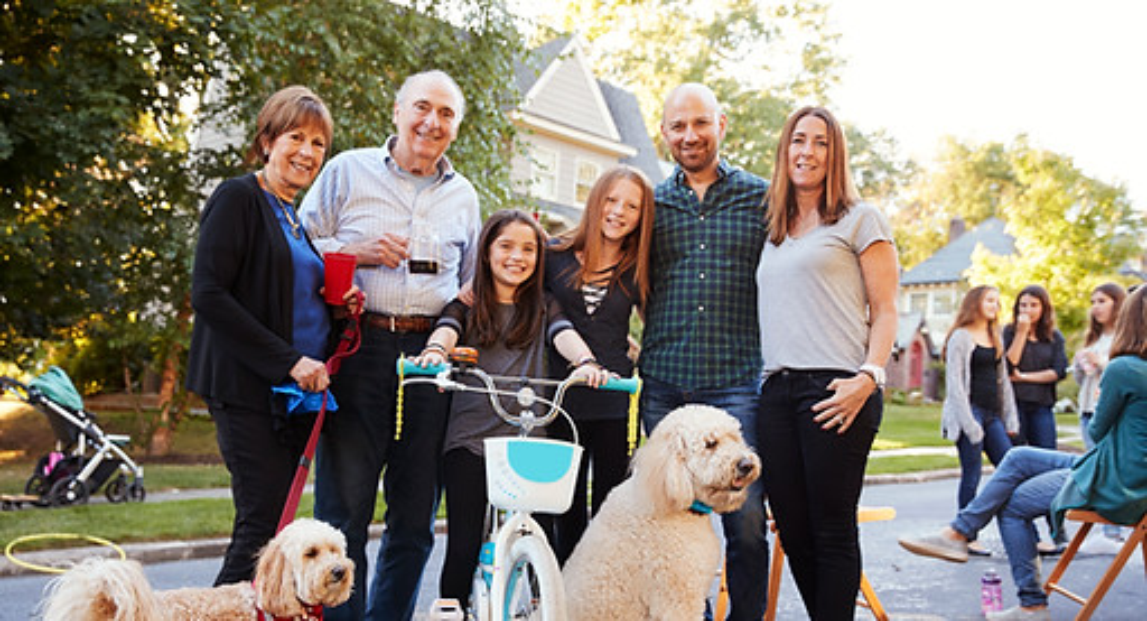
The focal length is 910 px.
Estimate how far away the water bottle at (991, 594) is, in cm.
571.1
